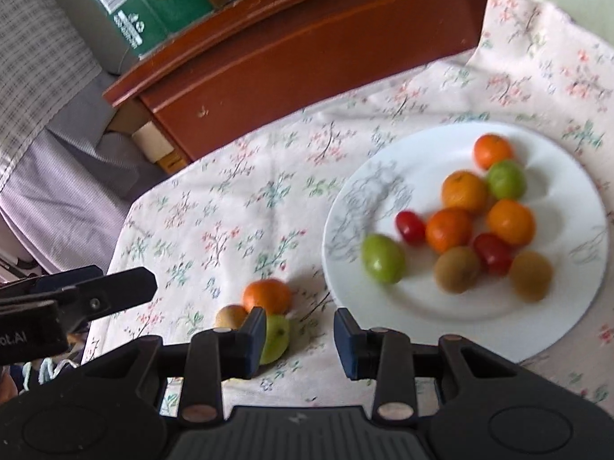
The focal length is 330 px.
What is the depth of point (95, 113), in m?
0.521
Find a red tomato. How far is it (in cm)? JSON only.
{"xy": [493, 252], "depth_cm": 17.1}
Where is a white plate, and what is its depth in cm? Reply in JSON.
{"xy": [404, 177], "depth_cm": 25.8}
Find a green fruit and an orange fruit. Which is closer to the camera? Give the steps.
Green fruit: pixel (382, 256), depth ≈ 20.1 cm
Orange fruit: pixel (508, 220), depth ≈ 16.8 cm
Compare the depths: 16.8 < 20.1
Closer to the camera: orange fruit
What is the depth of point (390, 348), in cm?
8.5
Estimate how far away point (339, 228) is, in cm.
24.8
